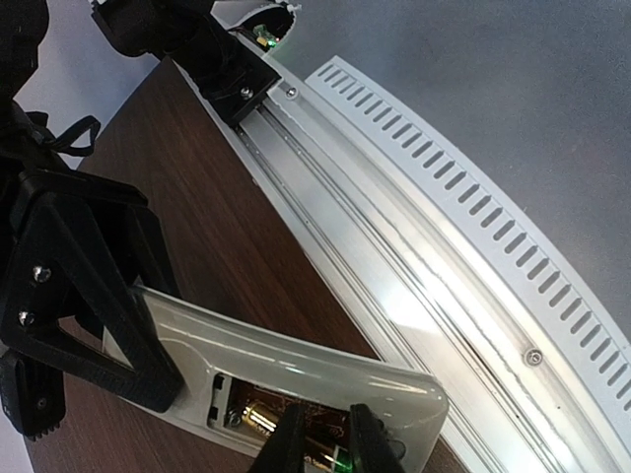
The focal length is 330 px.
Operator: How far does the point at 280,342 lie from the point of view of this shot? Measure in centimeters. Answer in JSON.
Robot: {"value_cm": 10.2}
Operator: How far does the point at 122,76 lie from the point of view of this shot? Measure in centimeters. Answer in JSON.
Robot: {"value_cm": 41.1}
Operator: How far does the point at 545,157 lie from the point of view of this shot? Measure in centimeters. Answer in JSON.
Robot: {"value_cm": 18.3}
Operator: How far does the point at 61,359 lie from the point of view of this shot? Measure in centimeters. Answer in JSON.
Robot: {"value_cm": 9.0}
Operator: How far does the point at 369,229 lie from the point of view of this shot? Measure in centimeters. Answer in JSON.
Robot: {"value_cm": 22.2}
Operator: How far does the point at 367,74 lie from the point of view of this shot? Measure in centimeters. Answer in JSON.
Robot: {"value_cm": 25.0}
